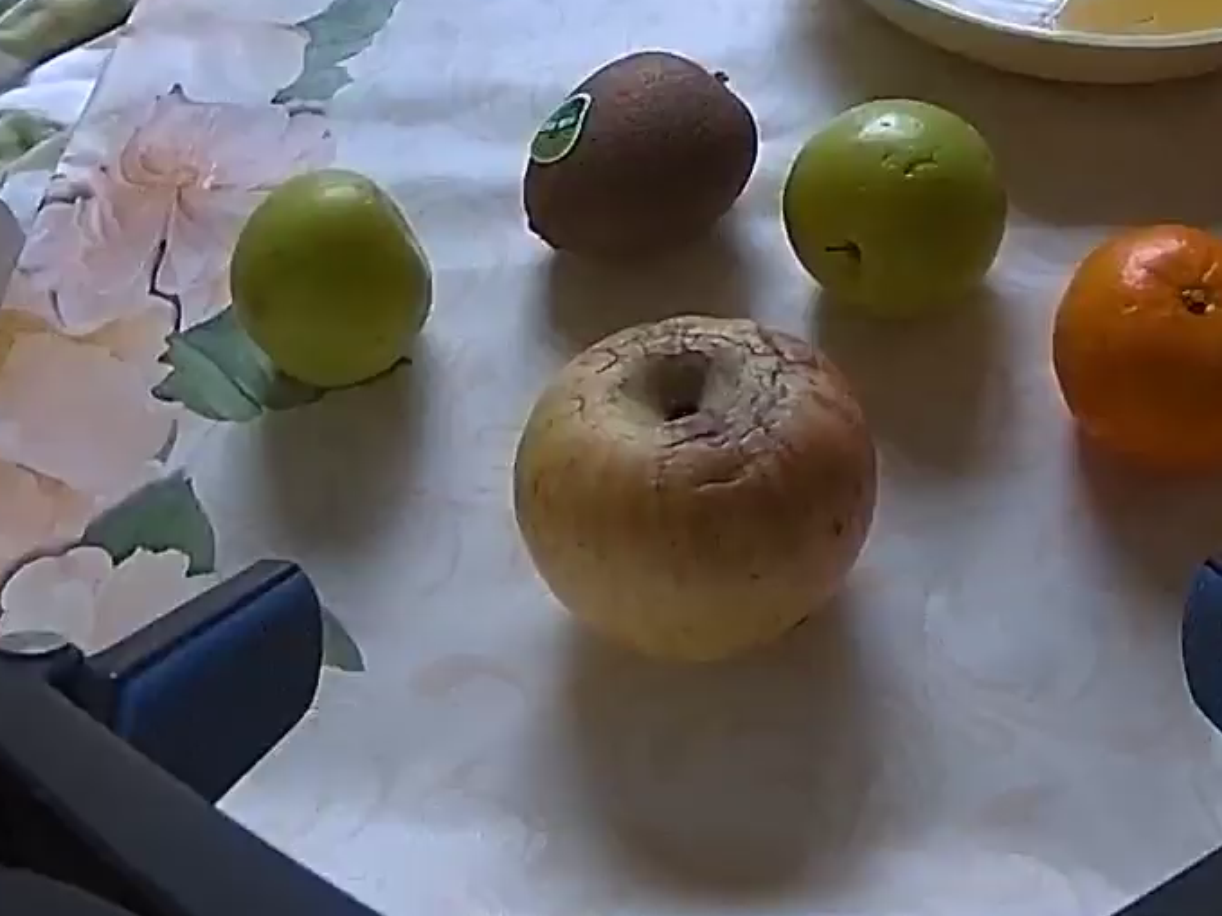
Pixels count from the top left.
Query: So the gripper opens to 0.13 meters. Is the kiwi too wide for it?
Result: No
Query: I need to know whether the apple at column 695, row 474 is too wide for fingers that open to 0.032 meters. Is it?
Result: Yes
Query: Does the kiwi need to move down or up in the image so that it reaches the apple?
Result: down
